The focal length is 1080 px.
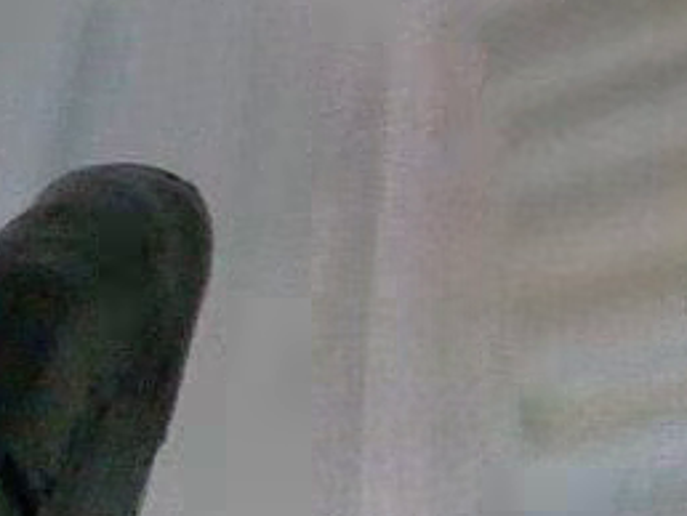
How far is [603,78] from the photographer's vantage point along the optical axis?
349 millimetres

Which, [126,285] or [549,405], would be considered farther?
[549,405]

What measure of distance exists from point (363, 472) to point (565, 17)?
0.17 m

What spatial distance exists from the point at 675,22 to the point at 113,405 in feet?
1.00

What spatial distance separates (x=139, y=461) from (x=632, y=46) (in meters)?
0.29

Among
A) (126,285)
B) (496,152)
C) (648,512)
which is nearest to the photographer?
(126,285)

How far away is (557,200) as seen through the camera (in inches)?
13.40

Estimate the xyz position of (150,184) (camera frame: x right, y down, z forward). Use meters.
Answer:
(-0.017, -0.006, 0.096)

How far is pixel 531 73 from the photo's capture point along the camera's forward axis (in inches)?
14.44

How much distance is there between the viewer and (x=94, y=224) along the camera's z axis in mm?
86

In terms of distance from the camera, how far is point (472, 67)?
15.04 inches

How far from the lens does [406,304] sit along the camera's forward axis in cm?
35.7

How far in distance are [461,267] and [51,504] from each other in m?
0.29

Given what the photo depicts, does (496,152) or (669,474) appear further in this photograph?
(496,152)

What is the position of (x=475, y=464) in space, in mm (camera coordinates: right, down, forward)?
(39, 60, 319)

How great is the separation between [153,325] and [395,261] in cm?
27.8

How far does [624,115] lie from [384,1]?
0.09 meters

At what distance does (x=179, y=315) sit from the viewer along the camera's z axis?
0.10 meters

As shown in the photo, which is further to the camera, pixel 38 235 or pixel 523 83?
pixel 523 83

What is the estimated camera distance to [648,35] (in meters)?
0.34

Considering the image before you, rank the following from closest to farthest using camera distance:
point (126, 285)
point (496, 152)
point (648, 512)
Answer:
point (126, 285) → point (648, 512) → point (496, 152)

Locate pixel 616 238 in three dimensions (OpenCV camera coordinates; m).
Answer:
(0.084, -0.006, 0.323)

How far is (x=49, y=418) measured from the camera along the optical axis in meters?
0.07
